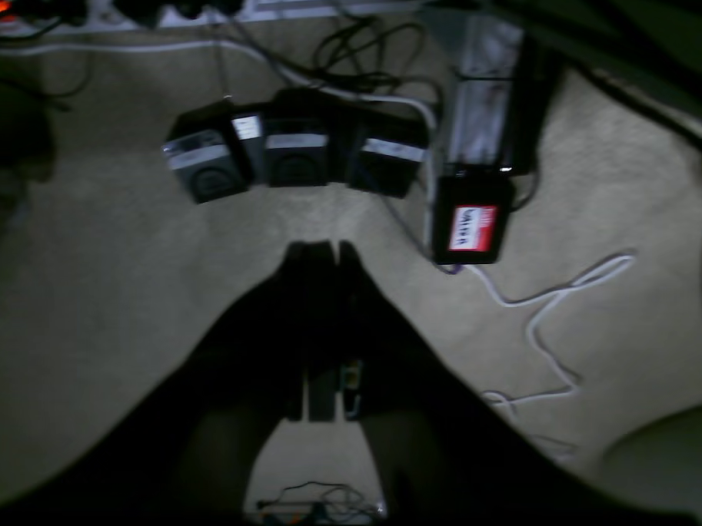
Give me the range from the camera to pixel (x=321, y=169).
roughly 60 cm

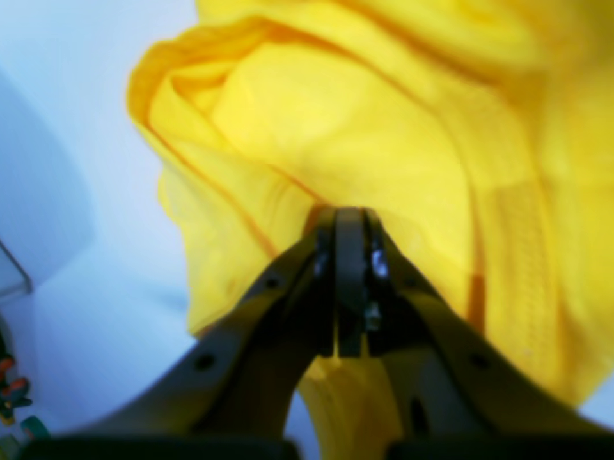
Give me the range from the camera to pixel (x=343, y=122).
roughly 13 cm

